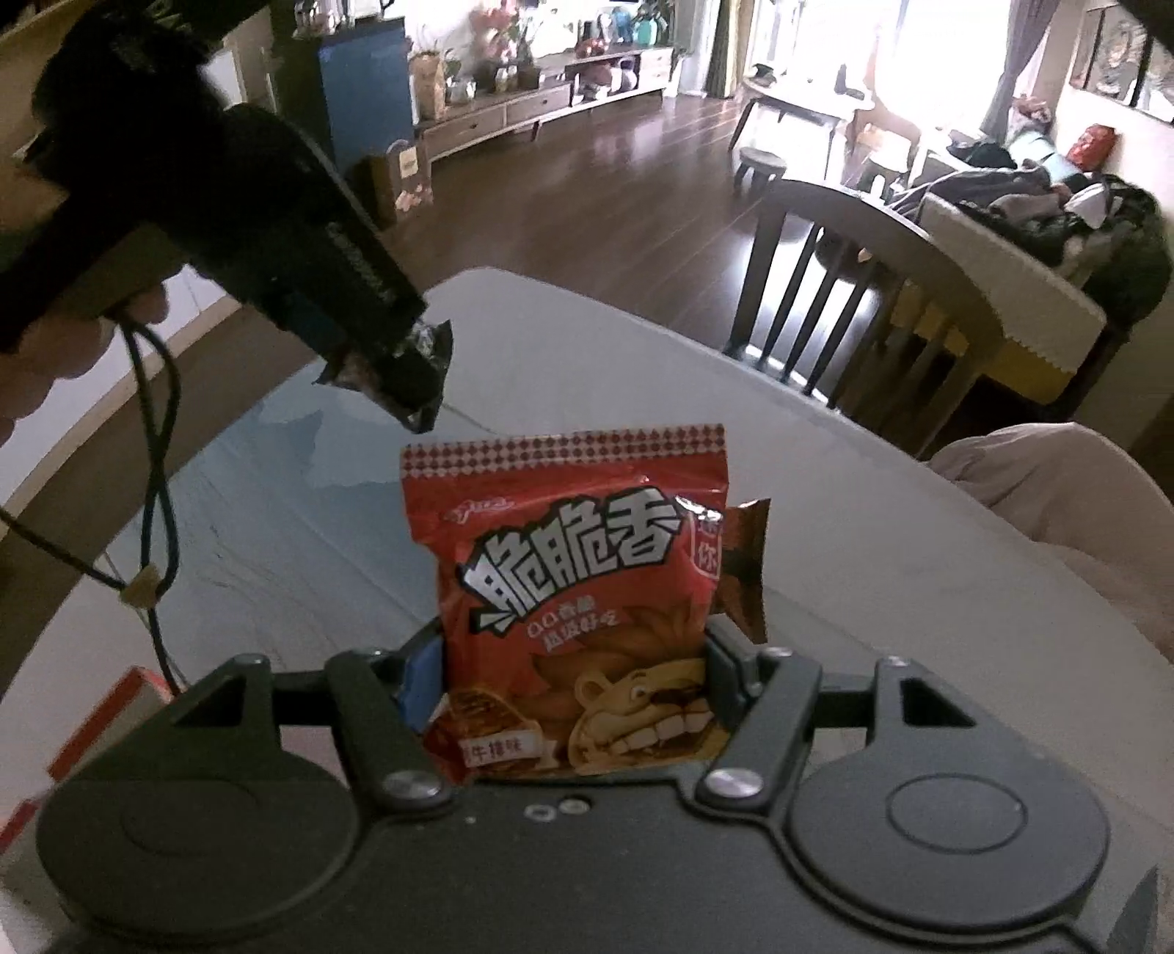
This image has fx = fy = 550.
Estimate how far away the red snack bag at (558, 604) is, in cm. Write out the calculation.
True size ≈ 6.0 cm
Endpoints: (441, 613), (714, 593)
Size in the image = √((714 − 441)² + (613 − 593)²) = 274 px
Distance = focal length × true size ÷ size in the image = 550 × 6.0 ÷ 274 = 12.0 cm
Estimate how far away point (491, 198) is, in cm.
213.3
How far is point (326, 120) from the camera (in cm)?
141.3
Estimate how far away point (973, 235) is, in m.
1.133
